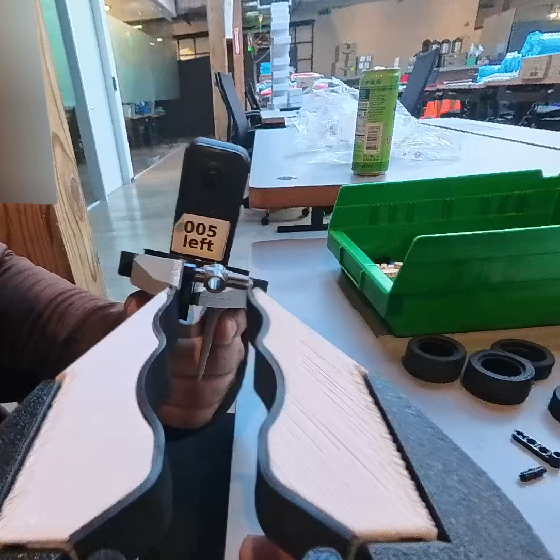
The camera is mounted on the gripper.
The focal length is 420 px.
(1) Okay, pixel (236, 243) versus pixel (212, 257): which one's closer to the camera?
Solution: pixel (212, 257)
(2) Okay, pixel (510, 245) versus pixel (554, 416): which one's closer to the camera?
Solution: pixel (554, 416)
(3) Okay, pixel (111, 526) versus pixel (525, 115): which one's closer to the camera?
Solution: pixel (111, 526)
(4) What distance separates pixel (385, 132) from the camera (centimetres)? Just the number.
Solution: 71.4
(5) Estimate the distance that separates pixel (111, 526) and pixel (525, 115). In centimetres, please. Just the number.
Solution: 404.6
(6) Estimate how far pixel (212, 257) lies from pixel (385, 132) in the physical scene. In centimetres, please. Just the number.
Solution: 49.8
